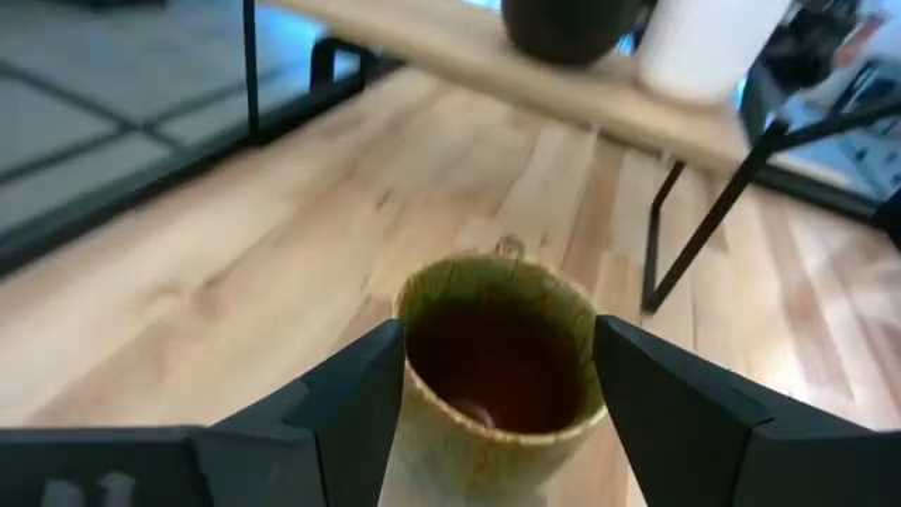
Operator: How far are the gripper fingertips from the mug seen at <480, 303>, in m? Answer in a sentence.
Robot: The fingertips are 0.129 m from the mug seen at <480, 303>.
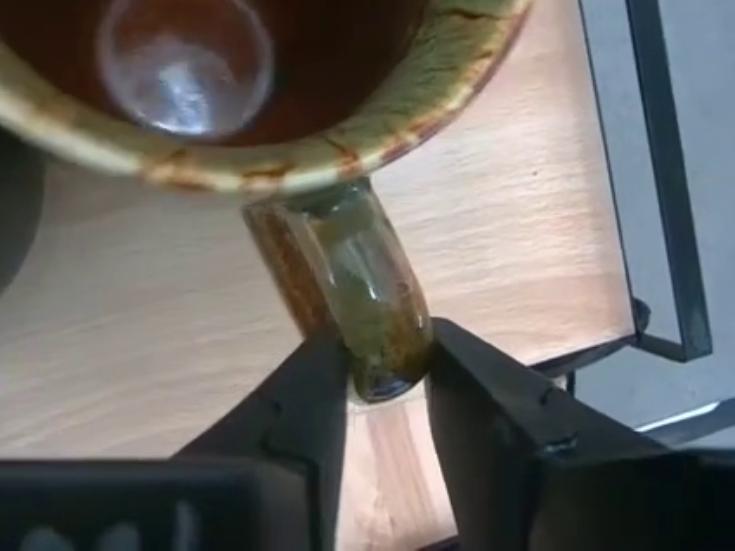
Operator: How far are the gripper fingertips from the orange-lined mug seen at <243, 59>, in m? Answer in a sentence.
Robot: The fingertips are 0.099 m from the orange-lined mug seen at <243, 59>.
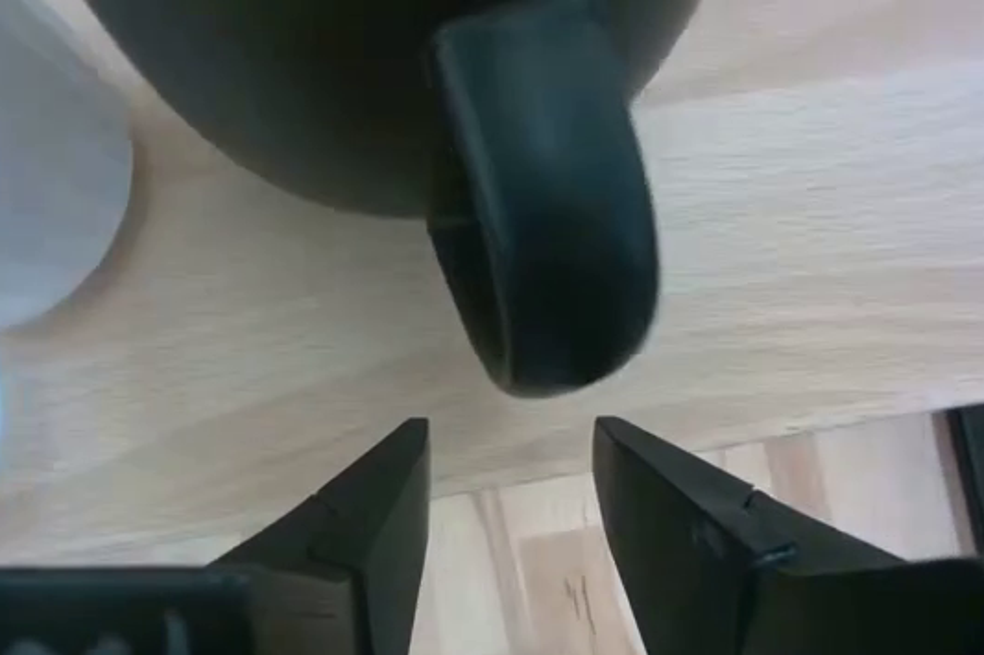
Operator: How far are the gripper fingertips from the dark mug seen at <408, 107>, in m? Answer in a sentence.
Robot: The fingertips are 0.061 m from the dark mug seen at <408, 107>.
